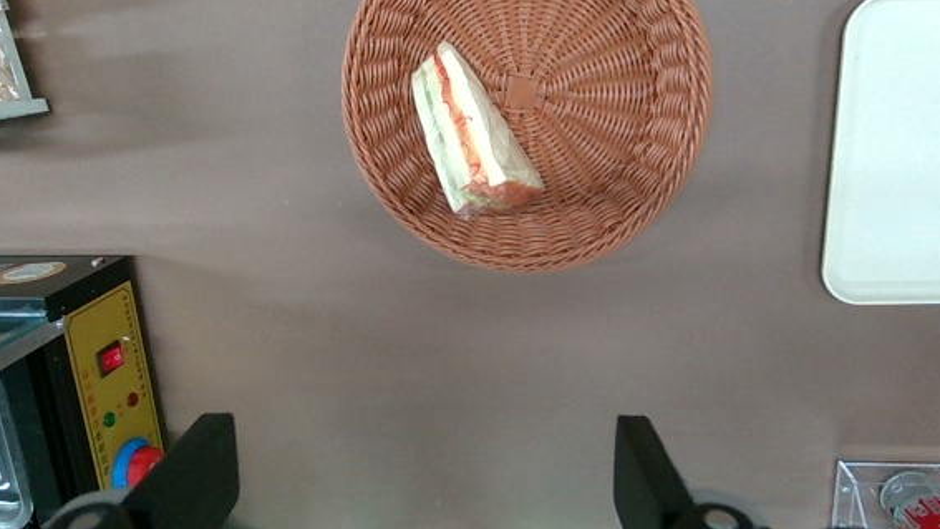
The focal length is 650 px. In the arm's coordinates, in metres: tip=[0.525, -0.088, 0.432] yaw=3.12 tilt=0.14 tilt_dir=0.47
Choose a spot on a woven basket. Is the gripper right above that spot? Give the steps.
Woven basket: pixel (571, 19)
Where the gripper would land: (515, 187)
Gap right in the picture ≈ 0.040 m
Gap up in the picture ≈ 0.125 m
Picture right, in the arm's axes = (cos(yaw), sin(yaw)) = (cos(3.12), sin(3.12)) = (-1.000, 0.022)
Picture up, in the arm's axes = (-sin(yaw), cos(yaw)) = (-0.022, -1.000)
Move = gap right × picture right + gap up × picture up = 0.040 × (-1.000, 0.022) + 0.125 × (-0.022, -1.000) = (-0.043, -0.124) m
New position = tip + move = (0.525, -0.088) + (-0.043, -0.124) = (0.482, -0.212) m
Length of the move = √((-0.043)² + (-0.124)²) = 0.131 m
Lined up (within 0.02 m)? 0.131 ≥ 0.02, so no
